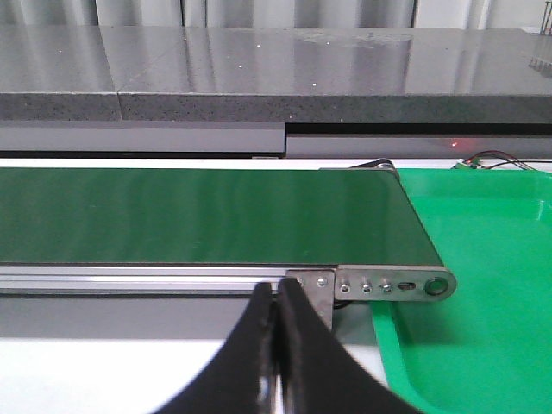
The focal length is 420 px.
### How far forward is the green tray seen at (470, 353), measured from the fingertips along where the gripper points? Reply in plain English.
15cm ahead.

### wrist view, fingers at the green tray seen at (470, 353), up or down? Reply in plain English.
Go down.

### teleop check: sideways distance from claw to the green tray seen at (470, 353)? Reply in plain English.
My estimate is 14cm to the right.

